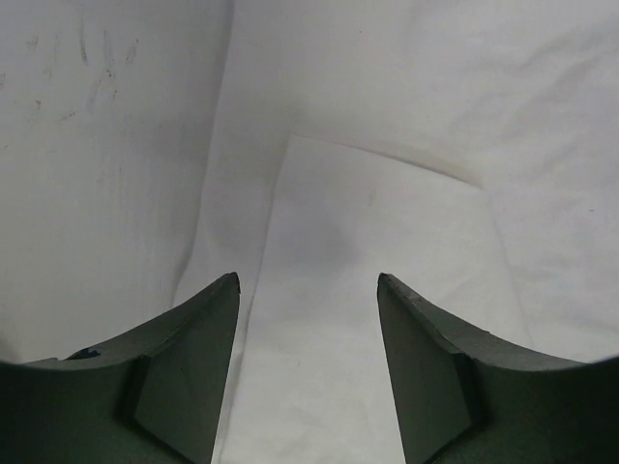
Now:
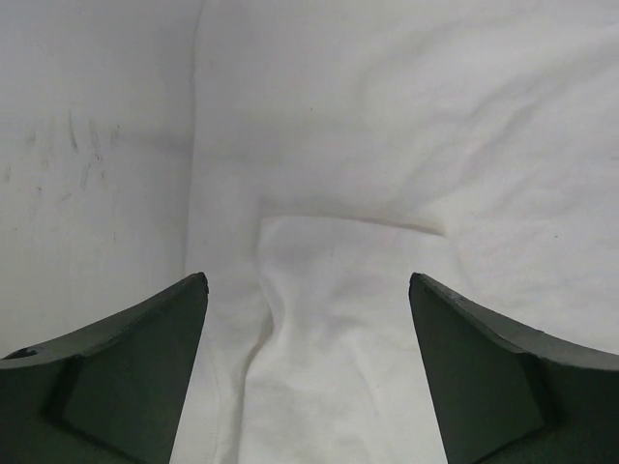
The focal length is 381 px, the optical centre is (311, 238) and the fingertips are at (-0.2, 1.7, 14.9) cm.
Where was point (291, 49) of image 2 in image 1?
out of view
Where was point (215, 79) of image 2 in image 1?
out of view
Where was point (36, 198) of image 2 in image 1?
[33, 113]
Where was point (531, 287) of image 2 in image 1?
[559, 261]
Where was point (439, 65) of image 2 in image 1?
[498, 5]
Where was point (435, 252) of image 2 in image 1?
[470, 207]
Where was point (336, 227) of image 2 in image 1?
[368, 166]
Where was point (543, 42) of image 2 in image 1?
out of view
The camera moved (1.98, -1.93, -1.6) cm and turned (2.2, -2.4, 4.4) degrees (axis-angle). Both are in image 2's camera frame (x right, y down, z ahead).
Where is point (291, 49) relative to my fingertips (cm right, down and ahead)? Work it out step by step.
In image 1: out of view, so can't triangulate
Depth ≈ 18.2 cm
Right of the camera = (x - centre x) * depth / focal length = (291 - 311) * 18.2 / 381 = -1.0 cm
Down from the camera = (y - centre y) * depth / focal length = (49 - 238) * 18.2 / 381 = -9.0 cm
From the fingertips = (right, down, depth) - fingertips = (-1.0, -9.0, 18.2) - (-0.2, 1.7, 14.9) = (-0.8, -10.7, 3.3) cm
If I closed now, would that point be between the fingertips? no
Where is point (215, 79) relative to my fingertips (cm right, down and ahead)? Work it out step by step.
In image 1: out of view, so can't triangulate
Depth ≈ 18.4 cm
Right of the camera = (x - centre x) * depth / focal length = (215 - 311) * 18.4 / 381 = -4.6 cm
Down from the camera = (y - centre y) * depth / focal length = (79 - 238) * 18.4 / 381 = -7.7 cm
From the fingertips = (right, down, depth) - fingertips = (-4.6, -7.7, 18.4) - (-0.2, 1.7, 14.9) = (-4.4, -9.4, 3.5) cm
If I closed now, would that point be between the fingertips? no
